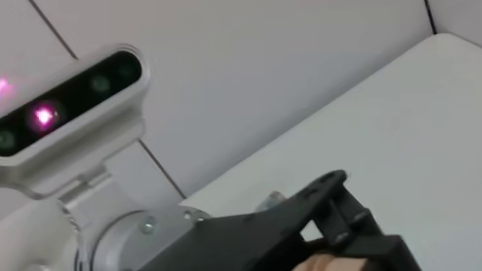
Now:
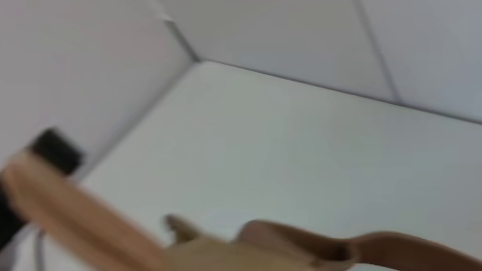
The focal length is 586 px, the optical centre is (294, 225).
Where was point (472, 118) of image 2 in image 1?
out of view
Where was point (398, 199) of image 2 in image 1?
out of view
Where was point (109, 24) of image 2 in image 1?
out of view
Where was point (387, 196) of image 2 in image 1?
out of view
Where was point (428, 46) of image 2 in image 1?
out of view
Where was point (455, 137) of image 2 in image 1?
out of view
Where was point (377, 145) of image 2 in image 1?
out of view
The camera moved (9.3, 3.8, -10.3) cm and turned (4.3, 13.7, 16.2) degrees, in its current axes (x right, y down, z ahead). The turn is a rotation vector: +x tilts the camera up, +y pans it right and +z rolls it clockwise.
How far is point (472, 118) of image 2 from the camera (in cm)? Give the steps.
Same point in image 1: out of view, so can't triangulate
Depth by eye ≈ 57.3 cm
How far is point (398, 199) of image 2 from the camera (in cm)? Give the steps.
Same point in image 1: out of view, so can't triangulate
Depth by eye ≈ 55.8 cm
